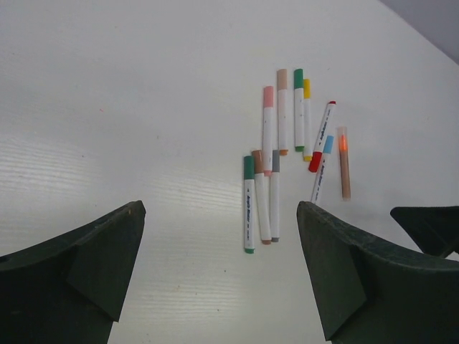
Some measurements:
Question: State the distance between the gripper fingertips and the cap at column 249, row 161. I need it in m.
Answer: 0.208 metres

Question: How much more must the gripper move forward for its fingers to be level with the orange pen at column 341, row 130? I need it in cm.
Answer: 25.9 centimetres

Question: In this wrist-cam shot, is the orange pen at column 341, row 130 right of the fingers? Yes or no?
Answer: yes

